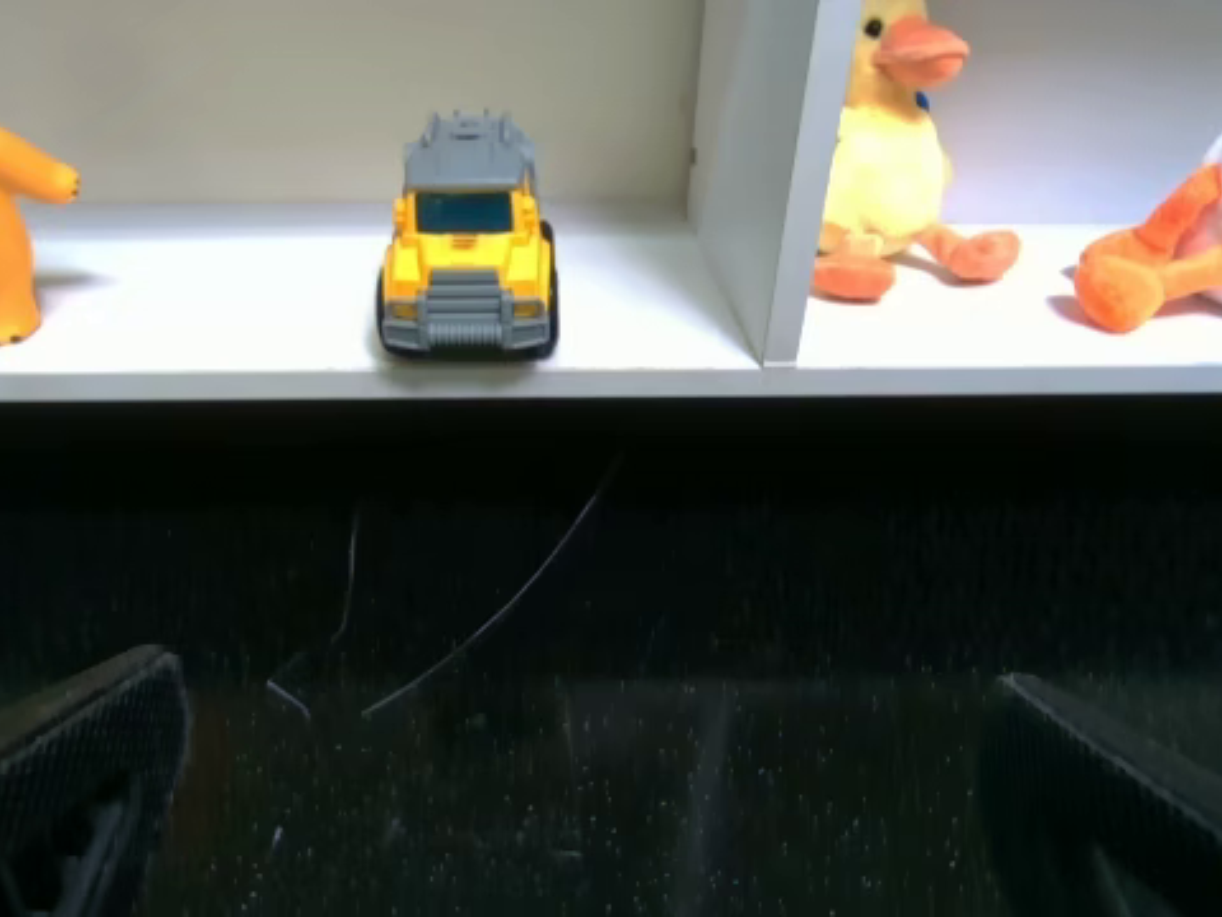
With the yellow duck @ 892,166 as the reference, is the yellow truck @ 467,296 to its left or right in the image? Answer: Left
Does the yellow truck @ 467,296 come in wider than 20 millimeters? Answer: Yes
